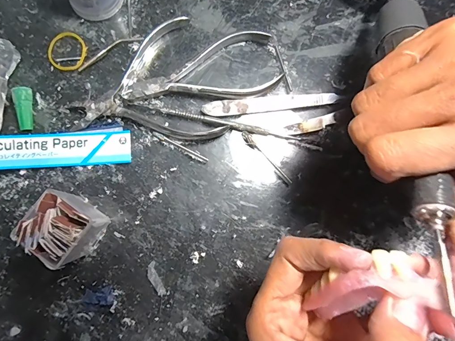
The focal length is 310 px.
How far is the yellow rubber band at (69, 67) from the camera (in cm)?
25.2
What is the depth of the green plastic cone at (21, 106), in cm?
23.7
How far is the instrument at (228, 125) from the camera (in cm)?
23.6
